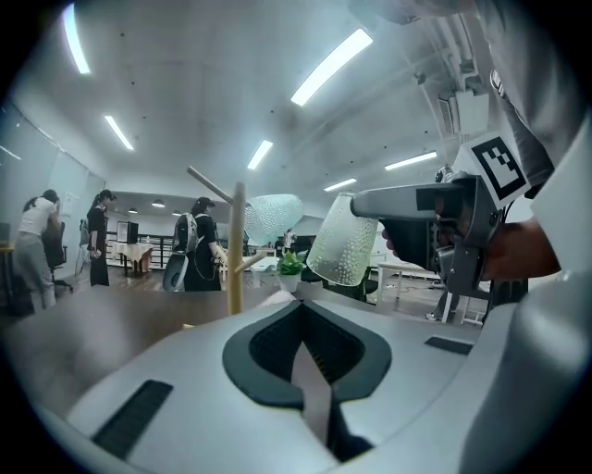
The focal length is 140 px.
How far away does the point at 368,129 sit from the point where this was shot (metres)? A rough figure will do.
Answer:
2.42 m
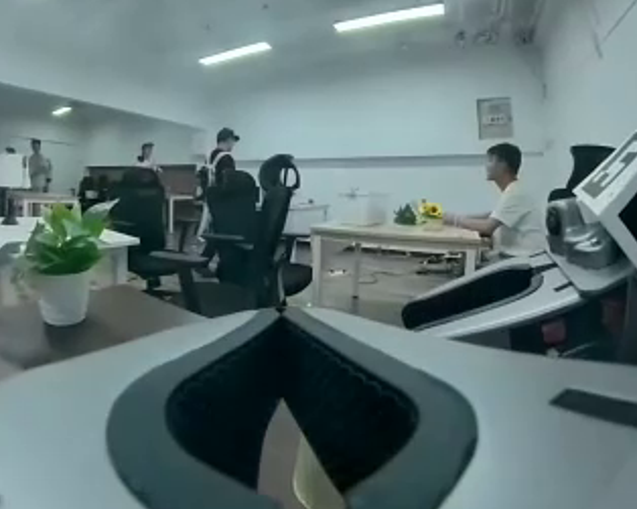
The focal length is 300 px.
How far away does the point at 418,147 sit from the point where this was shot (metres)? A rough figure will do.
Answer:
4.06 m
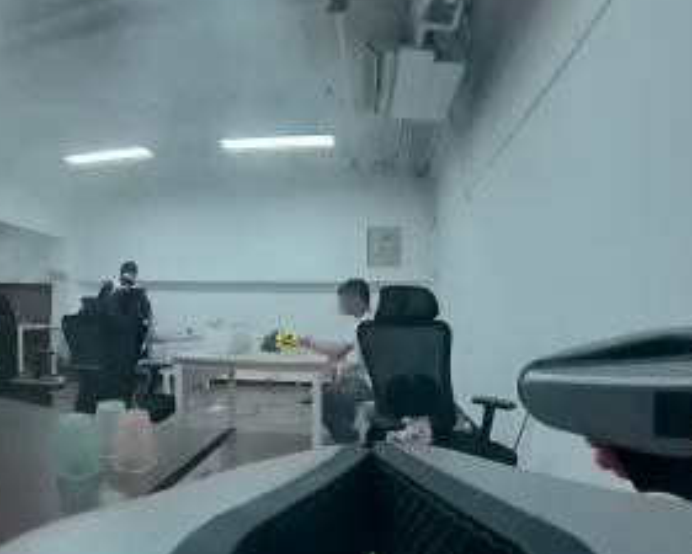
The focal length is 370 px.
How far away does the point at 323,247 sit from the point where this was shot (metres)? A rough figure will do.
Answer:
5.06 m
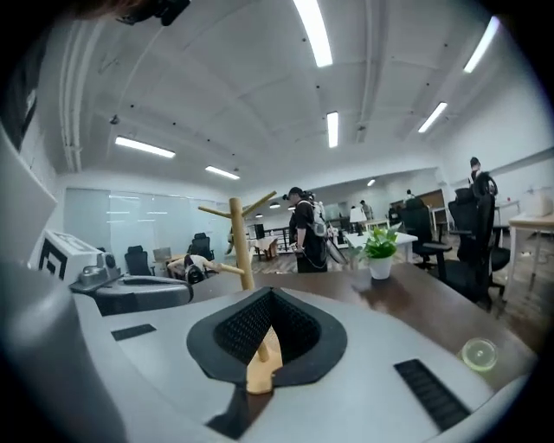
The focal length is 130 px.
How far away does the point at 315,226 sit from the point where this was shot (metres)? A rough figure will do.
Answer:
1.47 m
